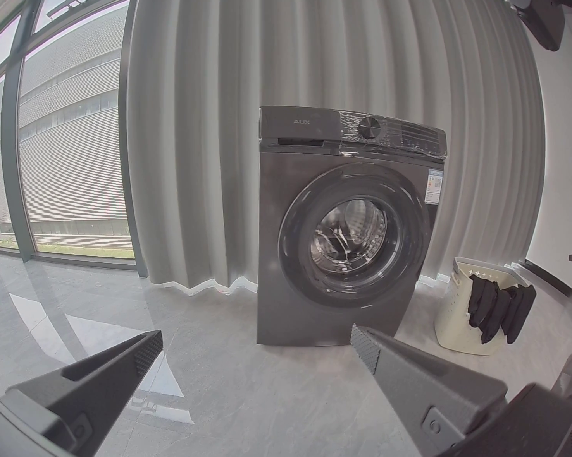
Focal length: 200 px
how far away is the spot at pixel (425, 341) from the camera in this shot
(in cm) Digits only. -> 77.7
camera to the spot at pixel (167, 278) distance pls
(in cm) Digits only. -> 104.0
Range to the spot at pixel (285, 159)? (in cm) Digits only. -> 52.4
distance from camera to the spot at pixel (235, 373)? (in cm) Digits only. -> 60.2
